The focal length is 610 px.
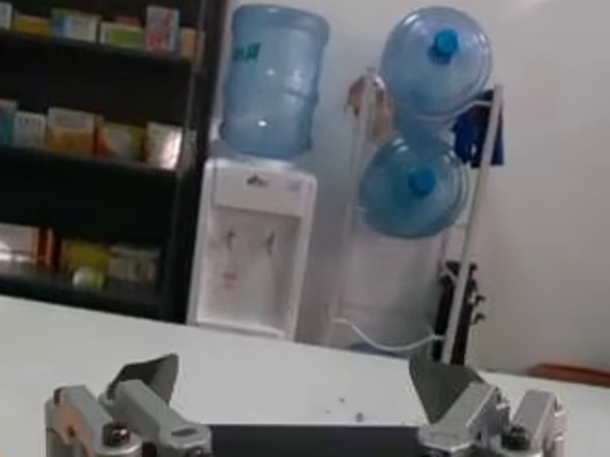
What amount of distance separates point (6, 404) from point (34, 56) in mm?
1666

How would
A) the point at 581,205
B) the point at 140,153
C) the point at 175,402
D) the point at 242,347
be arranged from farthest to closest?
the point at 581,205 > the point at 140,153 > the point at 242,347 > the point at 175,402

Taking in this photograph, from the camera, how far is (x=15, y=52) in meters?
1.845

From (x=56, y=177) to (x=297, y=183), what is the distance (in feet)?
2.803

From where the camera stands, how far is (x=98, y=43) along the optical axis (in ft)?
5.489

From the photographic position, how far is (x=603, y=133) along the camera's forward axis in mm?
1963

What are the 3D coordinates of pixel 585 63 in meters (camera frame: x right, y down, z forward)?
(0.863, -0.511, 1.916)

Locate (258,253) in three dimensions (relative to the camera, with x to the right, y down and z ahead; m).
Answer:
(-0.128, 0.067, 1.636)

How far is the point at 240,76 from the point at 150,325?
1.074m

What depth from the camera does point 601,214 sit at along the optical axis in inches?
79.43

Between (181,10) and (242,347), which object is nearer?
(242,347)

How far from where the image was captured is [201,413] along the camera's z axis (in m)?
0.506

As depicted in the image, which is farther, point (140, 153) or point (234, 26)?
point (140, 153)

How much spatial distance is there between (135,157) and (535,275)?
4.454ft

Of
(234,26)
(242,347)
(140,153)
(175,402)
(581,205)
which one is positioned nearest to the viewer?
(175,402)

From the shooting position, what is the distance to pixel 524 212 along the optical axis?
201.0 centimetres

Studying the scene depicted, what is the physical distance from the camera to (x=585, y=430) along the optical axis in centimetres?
59.3

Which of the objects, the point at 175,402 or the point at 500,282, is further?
the point at 500,282

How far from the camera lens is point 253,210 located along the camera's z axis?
5.218 ft

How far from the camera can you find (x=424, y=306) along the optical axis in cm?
206.0

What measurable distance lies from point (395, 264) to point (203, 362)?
1.485 meters

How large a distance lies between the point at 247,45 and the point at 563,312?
137.1 centimetres

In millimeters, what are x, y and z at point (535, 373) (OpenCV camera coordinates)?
(778, 491, 2101)
